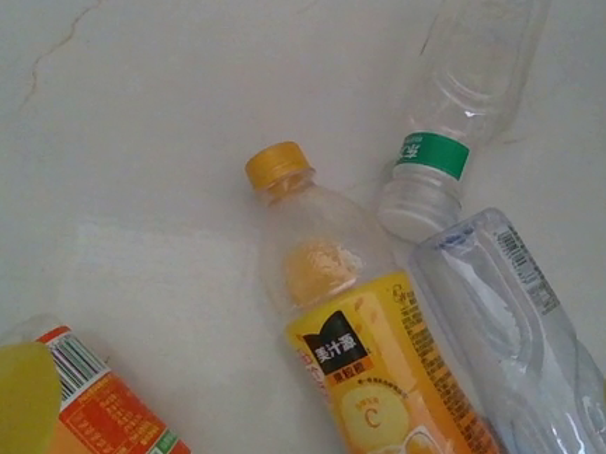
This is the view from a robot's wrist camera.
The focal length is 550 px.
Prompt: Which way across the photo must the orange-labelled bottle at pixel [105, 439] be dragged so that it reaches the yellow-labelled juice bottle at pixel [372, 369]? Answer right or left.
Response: right

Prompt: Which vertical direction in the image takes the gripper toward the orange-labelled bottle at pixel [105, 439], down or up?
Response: down

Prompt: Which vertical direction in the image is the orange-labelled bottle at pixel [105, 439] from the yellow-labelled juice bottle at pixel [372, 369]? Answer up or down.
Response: down

